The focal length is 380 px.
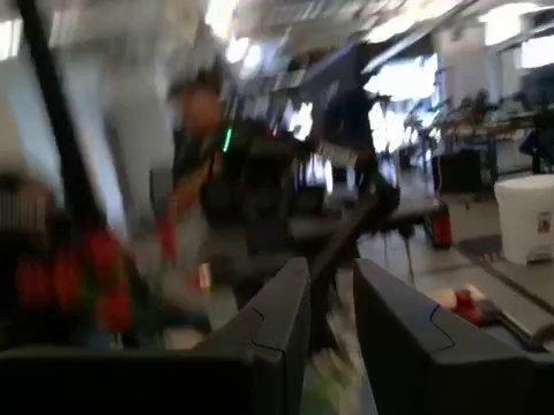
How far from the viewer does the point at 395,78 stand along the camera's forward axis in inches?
187.02

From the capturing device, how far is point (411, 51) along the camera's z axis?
4.626 m

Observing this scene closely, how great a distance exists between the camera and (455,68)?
451.6cm

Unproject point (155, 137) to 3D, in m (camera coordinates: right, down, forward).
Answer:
(-1.663, -0.957, 5.242)

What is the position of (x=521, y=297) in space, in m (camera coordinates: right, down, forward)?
(1.569, 0.583, 2.305)

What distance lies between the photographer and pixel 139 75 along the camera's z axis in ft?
15.419

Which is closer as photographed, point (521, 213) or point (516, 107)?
point (521, 213)

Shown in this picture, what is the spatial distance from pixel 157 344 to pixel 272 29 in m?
4.261

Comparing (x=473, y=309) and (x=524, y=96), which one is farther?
(x=524, y=96)

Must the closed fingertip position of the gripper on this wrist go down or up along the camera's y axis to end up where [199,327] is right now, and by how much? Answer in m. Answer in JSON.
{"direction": "down", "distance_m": 0.209}

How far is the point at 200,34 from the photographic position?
4.390 m

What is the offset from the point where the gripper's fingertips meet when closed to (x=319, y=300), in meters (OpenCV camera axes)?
(0.066, 0.161, 0.615)

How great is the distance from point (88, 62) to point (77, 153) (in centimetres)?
487.9

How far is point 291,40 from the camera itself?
426.0cm

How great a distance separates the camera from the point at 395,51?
4682 millimetres

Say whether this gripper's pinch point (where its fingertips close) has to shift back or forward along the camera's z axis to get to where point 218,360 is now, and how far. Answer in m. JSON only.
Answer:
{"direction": "back", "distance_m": 0.072}

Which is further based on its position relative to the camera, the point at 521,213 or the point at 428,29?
the point at 428,29

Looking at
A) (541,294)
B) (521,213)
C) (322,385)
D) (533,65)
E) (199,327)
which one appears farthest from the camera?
(533,65)

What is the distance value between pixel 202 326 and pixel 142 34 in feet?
15.286

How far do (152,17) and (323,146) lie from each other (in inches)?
177.33

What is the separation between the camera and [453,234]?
3.567 m

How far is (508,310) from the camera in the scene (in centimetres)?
220.9

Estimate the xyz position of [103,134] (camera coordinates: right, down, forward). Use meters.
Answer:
(-2.361, -0.999, 5.233)

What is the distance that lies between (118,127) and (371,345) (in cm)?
571.6

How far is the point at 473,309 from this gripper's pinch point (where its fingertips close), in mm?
634

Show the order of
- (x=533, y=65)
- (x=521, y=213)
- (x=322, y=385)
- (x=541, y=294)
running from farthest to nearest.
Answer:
1. (x=533, y=65)
2. (x=521, y=213)
3. (x=541, y=294)
4. (x=322, y=385)

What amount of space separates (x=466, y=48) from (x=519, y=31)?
589 millimetres
